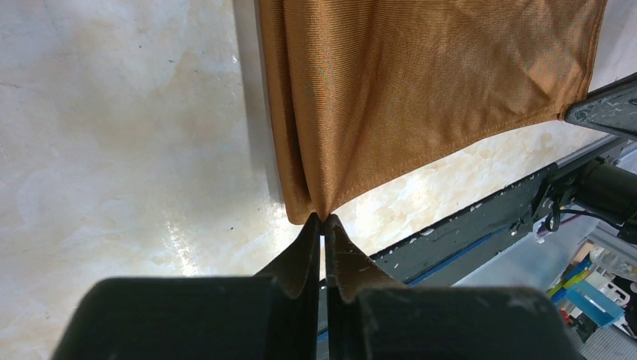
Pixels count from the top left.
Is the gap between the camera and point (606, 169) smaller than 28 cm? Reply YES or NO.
NO
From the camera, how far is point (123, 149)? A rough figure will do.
11 cm
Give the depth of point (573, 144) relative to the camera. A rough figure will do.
37 cm
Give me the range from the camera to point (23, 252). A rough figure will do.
11 cm
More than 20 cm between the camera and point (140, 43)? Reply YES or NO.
NO
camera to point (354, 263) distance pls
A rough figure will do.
9 cm
